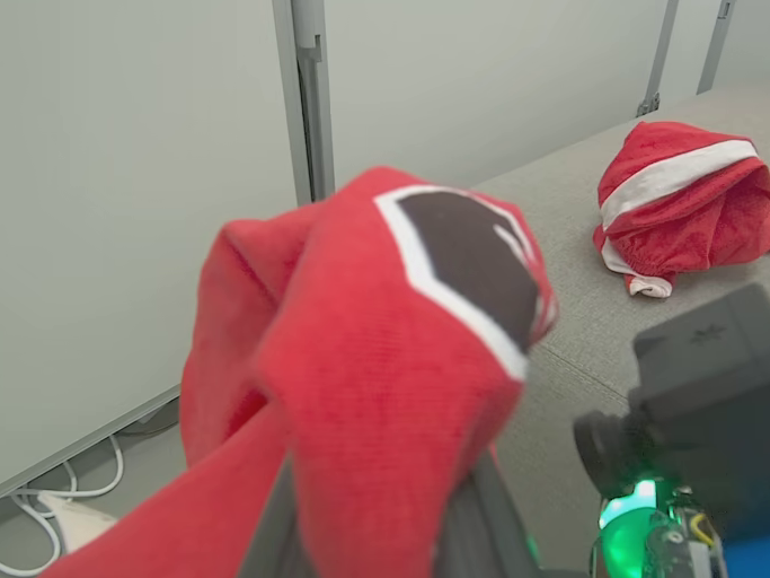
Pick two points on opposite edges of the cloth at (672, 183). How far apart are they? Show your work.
Actual span ~ 13.5 cm
Edge pixels: (647, 122), (707, 267)
Span in the image = sqrt((707 - 647)**2 + (267 - 122)**2) = 157 px
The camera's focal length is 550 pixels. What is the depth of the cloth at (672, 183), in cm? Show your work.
Depth = focal length * actual span / span in the image = 550 * 13.5 / 157 = 47.3 cm
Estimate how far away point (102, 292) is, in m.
0.657
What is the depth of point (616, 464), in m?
0.099
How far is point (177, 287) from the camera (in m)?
0.729
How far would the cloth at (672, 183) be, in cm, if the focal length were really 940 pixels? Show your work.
Depth = focal length * actual span / span in the image = 940 * 13.5 / 157 = 80.8 cm
